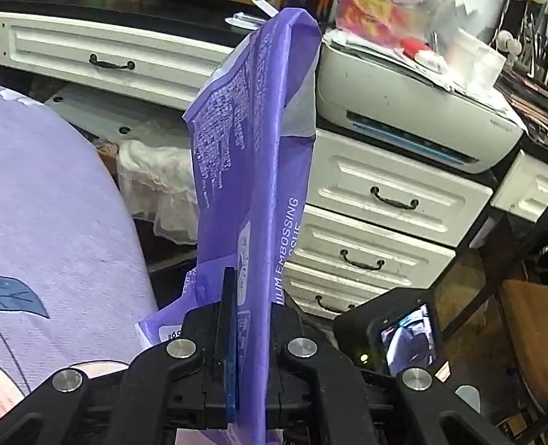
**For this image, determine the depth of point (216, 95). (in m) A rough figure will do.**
Approximately 0.13m.

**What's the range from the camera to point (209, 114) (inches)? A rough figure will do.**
Approximately 5in.

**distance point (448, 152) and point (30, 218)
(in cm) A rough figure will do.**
That's roughly 68cm.

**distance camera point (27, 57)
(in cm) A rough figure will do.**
Around 66cm.

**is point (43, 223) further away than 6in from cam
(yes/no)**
Yes.

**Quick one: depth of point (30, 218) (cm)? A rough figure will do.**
It's roughly 22cm from the lens.

